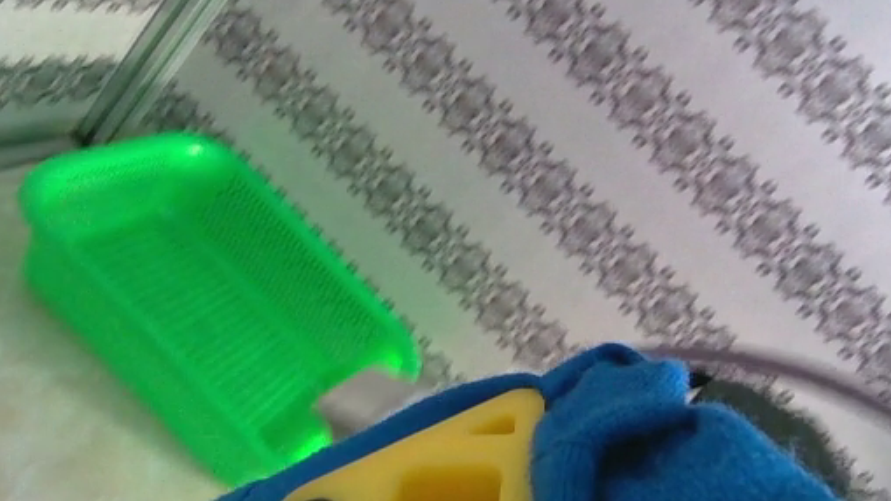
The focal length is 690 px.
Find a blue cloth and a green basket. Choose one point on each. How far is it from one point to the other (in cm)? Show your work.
Blue cloth: at (659, 491), depth ≈ 6.4 cm
Green basket: at (165, 251), depth ≈ 73.8 cm
Offset in the image plane ≈ 42.4 cm
Depth offset = 73.8 − 6.4 = 67.4 cm
Total distance = √(offset in the image plane² + depth offset²) = √(42.4² + 67.4²) = 79.6 cm
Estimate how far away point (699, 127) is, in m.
0.669
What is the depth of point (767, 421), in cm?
24.5
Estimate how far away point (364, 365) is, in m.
0.774
